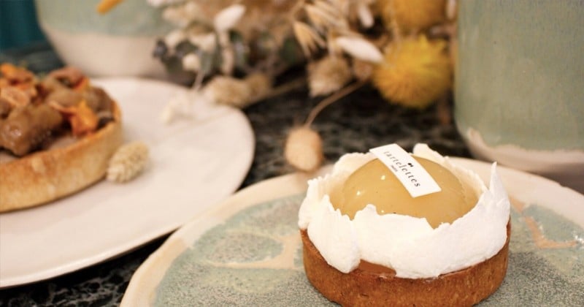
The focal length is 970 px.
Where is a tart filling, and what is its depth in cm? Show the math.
Location: (405, 230)
Edge pixels: (298, 223), (506, 229)
Span in the image = sqrt((506 - 298)^2 + (229 - 223)^2) = 208 px
True span: about 7.4 cm
Depth = focal length * true span / span in the image = 970 * 7.4 / 208 = 34.5 cm
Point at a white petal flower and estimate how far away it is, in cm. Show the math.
Location: (360, 49)
Edge pixels: (336, 39), (382, 58)
Span in the image = sqrt((382 - 336)^2 + (58 - 39)^2) = 50 px
True span: about 2.4 cm
Depth = focal length * true span / span in the image = 970 * 2.4 / 50 = 46.6 cm
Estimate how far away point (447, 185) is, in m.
0.360
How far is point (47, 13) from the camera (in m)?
0.565
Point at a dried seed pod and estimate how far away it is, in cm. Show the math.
Location: (228, 91)
Edge pixels: (205, 86), (251, 96)
Span in the image = sqrt((251 - 205)^2 + (96 - 86)^2) = 47 px
True span: about 2.6 cm
Depth = focal length * true span / span in the image = 970 * 2.6 / 47 = 53.7 cm
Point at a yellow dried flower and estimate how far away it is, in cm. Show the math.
Location: (414, 72)
Edge pixels: (375, 86), (449, 59)
Span in the image = sqrt((449 - 375)^2 + (86 - 59)^2) = 79 px
True span: about 3.9 cm
Depth = focal length * true span / span in the image = 970 * 3.9 / 79 = 47.9 cm
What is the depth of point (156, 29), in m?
0.551
